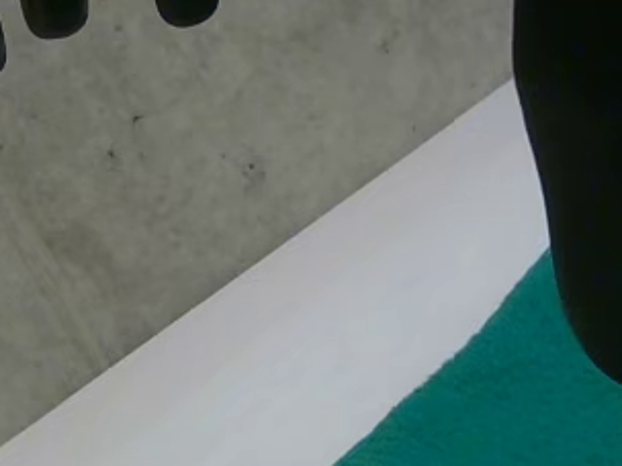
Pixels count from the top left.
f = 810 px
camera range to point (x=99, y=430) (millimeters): 529
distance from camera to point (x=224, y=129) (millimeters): 732
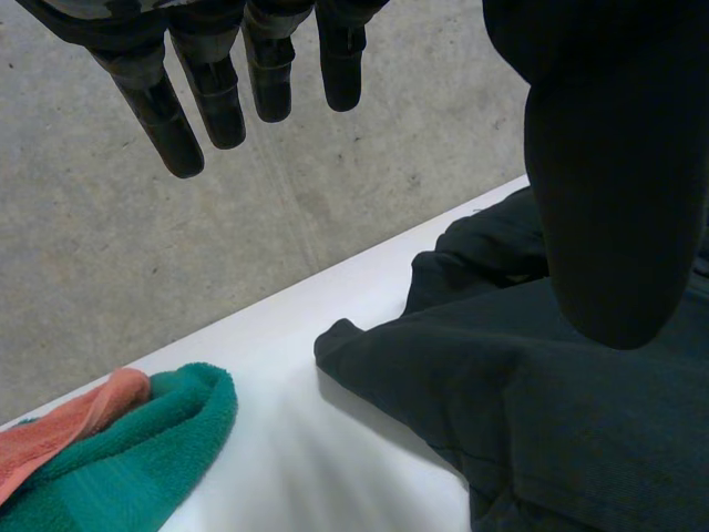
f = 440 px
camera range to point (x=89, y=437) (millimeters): 295
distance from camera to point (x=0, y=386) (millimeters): 524
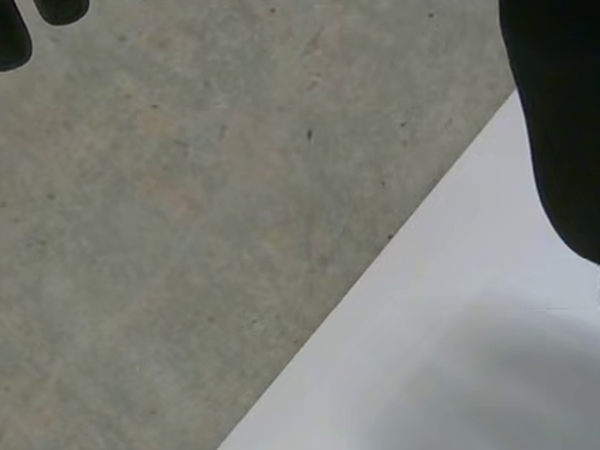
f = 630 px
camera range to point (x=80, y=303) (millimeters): 464
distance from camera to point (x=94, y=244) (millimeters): 460
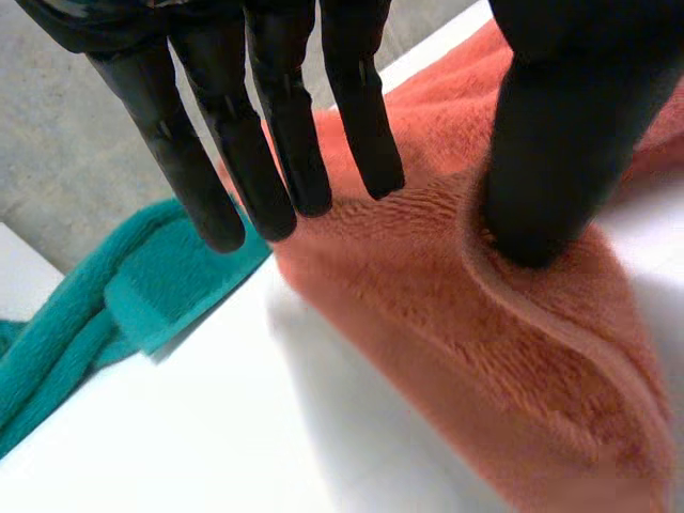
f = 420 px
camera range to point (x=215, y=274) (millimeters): 234
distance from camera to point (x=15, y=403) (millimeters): 237
